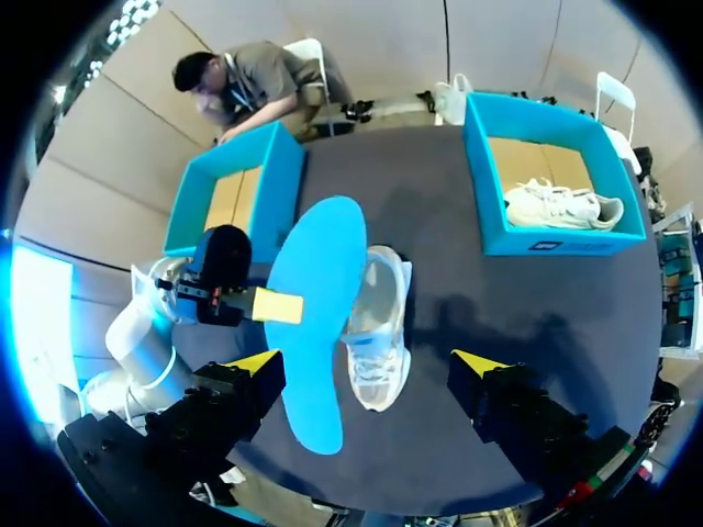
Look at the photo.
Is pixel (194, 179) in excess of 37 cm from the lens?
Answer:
yes
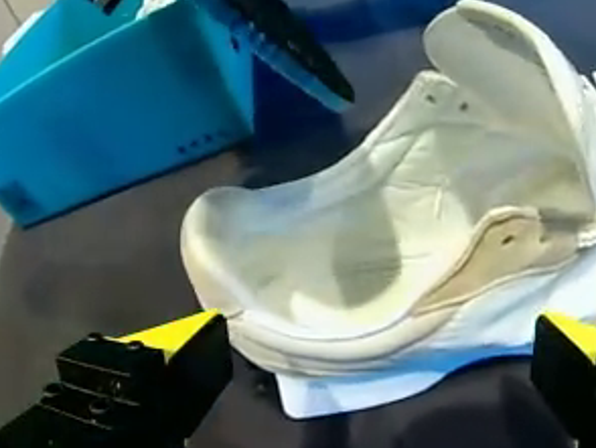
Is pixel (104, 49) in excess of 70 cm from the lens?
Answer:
no
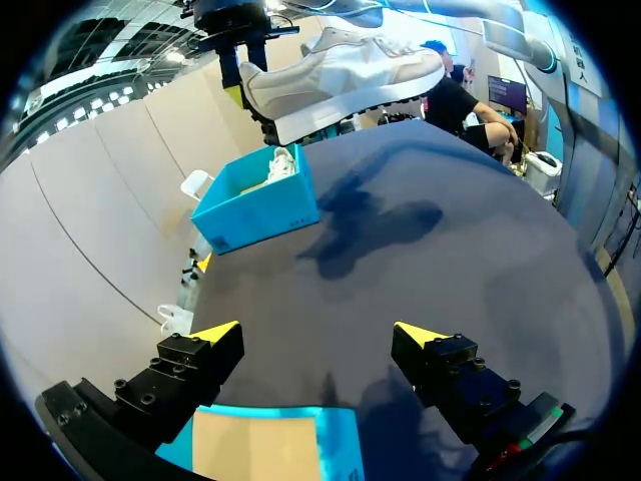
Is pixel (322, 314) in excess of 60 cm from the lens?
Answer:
no
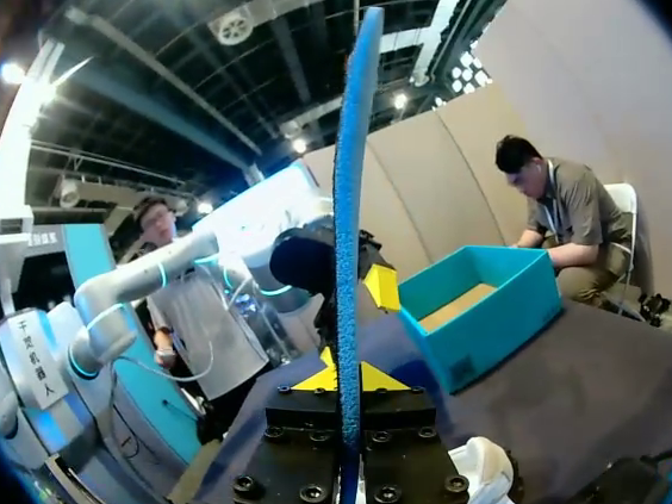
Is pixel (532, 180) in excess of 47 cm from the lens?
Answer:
yes
